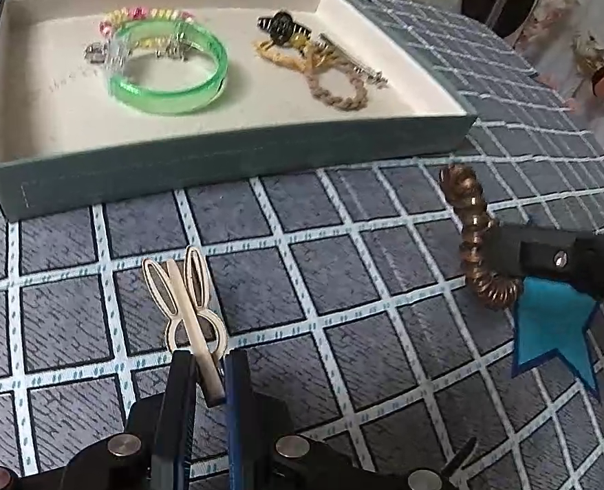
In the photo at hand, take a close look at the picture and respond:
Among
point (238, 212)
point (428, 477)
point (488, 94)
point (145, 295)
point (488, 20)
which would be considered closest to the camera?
point (428, 477)

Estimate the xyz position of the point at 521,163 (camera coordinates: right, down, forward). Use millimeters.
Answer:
(194, -69, 330)

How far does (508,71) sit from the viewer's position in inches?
19.11

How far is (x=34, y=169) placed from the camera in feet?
0.454

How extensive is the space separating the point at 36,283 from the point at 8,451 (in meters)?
0.068

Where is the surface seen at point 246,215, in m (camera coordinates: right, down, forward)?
(-0.026, -0.014, 0.197)

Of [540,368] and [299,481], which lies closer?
[299,481]

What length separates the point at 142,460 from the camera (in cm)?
7.0

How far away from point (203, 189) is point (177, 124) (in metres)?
0.047

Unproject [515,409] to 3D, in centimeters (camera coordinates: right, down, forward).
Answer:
(11.1, 7.9, 18.3)

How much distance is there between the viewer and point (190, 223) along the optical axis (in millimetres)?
184

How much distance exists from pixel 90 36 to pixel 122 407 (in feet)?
0.836

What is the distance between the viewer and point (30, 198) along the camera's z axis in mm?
149

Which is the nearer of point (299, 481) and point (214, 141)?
point (299, 481)

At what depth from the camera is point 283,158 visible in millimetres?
209

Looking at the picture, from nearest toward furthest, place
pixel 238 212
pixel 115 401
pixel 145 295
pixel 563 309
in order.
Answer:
pixel 115 401
pixel 145 295
pixel 238 212
pixel 563 309

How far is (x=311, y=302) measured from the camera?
0.180 metres

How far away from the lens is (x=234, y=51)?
0.915 feet

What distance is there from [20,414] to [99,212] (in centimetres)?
9.4

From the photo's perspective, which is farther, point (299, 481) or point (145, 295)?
point (145, 295)

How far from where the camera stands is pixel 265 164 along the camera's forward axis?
0.207m

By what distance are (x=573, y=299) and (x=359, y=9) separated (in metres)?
0.291

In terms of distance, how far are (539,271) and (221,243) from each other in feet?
0.435
